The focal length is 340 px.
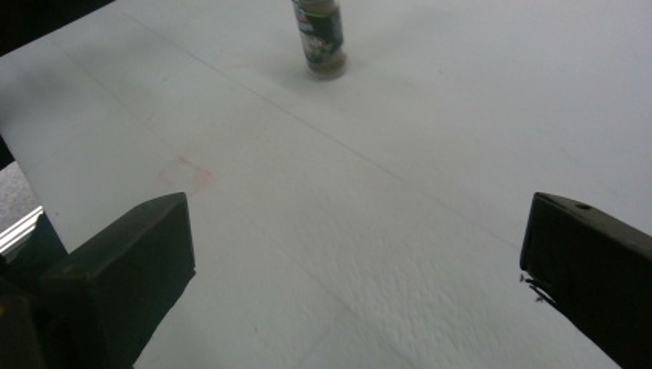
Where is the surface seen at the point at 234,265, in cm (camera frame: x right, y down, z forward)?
(-6.0, 5.4, 22.2)

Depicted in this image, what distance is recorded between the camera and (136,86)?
35.4 centimetres

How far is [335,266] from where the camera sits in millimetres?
211

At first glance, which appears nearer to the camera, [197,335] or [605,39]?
[197,335]

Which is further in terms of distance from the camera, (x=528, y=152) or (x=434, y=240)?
(x=528, y=152)

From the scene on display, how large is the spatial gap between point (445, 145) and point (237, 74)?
217 millimetres

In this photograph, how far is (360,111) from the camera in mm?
285

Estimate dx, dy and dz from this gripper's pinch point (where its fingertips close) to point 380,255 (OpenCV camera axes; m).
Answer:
(0.026, 0.039, 0.098)

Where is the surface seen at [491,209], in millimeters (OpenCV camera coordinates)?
(108, 17, 216)

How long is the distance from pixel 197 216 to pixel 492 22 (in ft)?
1.07

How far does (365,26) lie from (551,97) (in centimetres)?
19.2

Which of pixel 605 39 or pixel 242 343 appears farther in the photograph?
pixel 605 39

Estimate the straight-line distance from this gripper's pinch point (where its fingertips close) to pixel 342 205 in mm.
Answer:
123

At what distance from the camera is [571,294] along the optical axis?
7.7 cm

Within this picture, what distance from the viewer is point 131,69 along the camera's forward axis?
374mm

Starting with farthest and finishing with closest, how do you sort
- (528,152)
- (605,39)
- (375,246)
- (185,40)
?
(185,40)
(605,39)
(528,152)
(375,246)

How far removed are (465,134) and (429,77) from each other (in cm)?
7.1

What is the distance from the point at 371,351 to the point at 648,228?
0.18 metres

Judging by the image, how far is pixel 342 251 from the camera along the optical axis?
0.22 m

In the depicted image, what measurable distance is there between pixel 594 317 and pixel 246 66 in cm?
34.2

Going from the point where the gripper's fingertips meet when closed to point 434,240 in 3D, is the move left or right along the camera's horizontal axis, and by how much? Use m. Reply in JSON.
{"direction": "right", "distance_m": 0.060}

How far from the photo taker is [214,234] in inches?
9.35

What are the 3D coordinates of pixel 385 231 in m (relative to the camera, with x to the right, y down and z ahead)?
(0.039, 0.031, 0.219)

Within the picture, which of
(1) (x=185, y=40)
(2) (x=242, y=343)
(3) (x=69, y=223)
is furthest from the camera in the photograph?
(1) (x=185, y=40)

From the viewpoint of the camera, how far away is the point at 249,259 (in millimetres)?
223

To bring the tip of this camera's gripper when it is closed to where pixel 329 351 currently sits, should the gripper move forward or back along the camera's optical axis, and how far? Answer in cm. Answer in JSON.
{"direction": "forward", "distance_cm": 7.2}

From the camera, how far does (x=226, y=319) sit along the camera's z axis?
203mm
